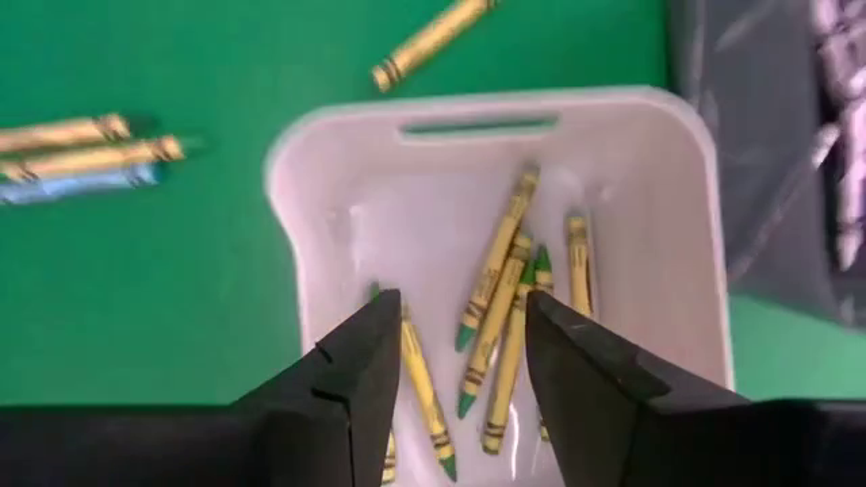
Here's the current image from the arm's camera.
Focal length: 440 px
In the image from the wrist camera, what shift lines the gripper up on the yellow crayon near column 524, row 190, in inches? right: 1.3; up: 0.2
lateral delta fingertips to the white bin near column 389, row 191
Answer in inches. left: 1.2
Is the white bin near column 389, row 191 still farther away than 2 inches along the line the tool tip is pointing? yes
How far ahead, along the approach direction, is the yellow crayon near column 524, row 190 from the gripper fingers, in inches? 4.2
